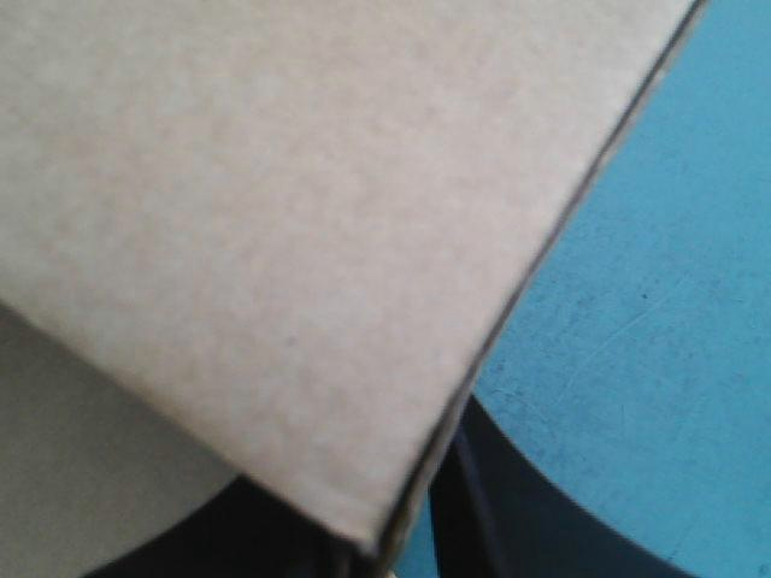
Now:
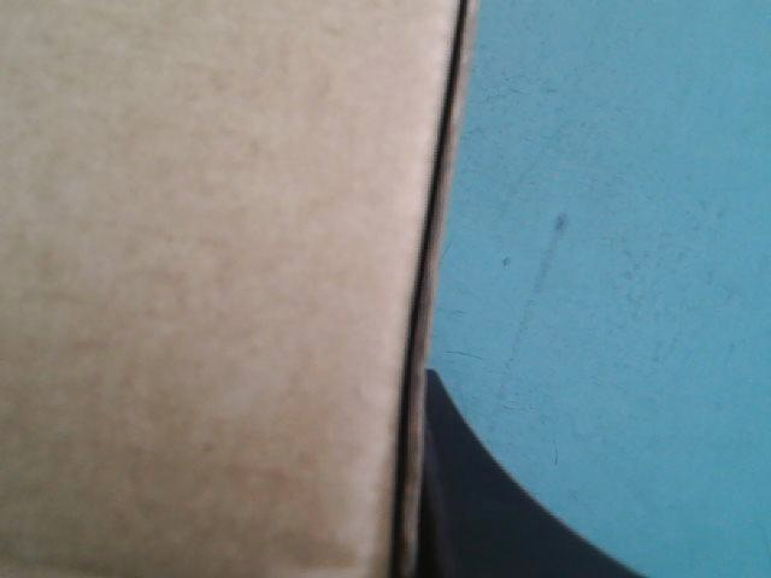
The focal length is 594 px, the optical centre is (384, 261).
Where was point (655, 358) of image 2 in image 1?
out of view
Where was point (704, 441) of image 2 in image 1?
out of view
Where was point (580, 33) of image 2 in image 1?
out of view
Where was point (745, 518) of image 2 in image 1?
out of view
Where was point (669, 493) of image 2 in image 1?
out of view
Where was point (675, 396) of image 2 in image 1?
out of view
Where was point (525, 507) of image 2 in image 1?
on the gripper
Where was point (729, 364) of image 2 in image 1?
out of view
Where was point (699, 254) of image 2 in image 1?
out of view
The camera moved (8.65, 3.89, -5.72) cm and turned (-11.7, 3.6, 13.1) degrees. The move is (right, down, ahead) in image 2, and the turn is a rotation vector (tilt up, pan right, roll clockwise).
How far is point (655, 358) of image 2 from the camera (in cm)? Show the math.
Match in image 1: out of view, so can't triangulate
Depth ≈ 31.4 cm
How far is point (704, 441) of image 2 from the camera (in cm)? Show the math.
Match in image 1: out of view, so can't triangulate
Depth ≈ 31.0 cm
